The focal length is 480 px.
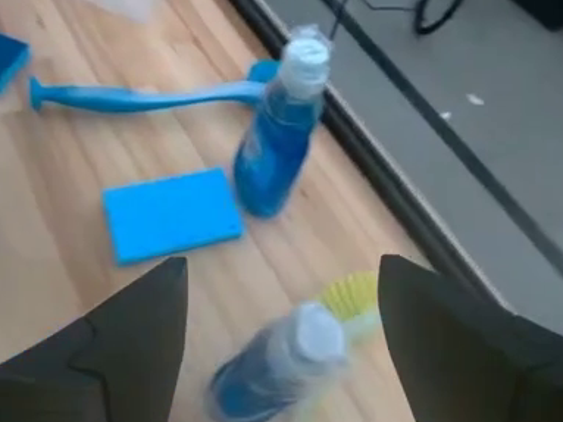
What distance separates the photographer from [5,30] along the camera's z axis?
1.455ft

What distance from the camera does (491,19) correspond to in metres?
2.099

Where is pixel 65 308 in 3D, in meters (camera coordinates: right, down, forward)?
(-0.159, 0.071, 0.340)

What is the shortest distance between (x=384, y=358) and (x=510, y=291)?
1249 mm

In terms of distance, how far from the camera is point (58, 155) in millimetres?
395

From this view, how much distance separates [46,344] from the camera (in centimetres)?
6.3

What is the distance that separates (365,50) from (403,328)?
1867 mm

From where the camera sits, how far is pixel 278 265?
398 mm

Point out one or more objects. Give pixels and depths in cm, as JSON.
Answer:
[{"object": "blue bottle", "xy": [277, 359], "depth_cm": 21.9}]

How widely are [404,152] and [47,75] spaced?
4.458 ft

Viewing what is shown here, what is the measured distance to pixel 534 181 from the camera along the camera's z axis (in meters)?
1.714

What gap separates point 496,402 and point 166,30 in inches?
19.75

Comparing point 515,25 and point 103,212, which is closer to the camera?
point 103,212

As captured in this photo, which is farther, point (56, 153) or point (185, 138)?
point (185, 138)

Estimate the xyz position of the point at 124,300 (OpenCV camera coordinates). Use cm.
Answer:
(-2.6, 1.5, 7.8)

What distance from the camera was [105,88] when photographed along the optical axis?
1.351 feet

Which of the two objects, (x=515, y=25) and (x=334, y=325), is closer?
(x=334, y=325)

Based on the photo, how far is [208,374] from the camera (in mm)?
345
